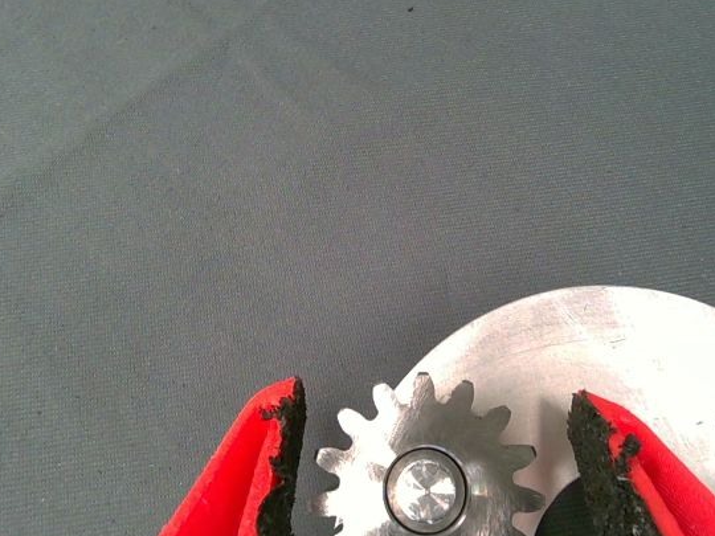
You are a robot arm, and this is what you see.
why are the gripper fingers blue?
They're not blue, they're red with black pads.
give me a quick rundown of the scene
A metal gear sits between the two gripper fingers at the bottom of the view, with a round metal piece in its centre. Behind it is a pale, shiny metal disc, partly out of frame at the right. The rest is mostly a dark grey, fabric-like surface.
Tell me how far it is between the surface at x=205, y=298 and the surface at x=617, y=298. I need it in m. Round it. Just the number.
0.10
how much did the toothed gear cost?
Can't tell the gear's price from a photo.
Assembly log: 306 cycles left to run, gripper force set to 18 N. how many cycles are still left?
306 cycles
